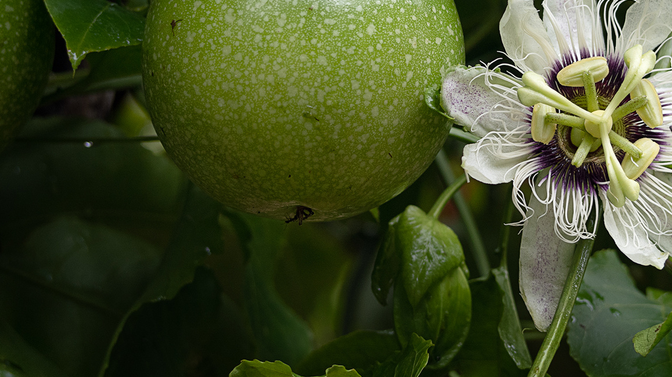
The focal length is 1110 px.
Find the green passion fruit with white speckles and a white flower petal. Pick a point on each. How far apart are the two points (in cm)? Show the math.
Green passion fruit with white speckles: at (301, 61), depth ≈ 20.6 cm
White flower petal: at (542, 263), depth ≈ 23.1 cm
Difference in the image plane ≈ 6.2 cm
Depth difference = 23.1 − 20.6 = 2.5 cm
Distance = √(difference in the image plane² + depth difference²) = √(6.2² + 2.5²) = 6.7 cm
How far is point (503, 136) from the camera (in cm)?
23.0
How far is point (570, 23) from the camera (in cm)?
23.4
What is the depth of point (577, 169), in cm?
23.5
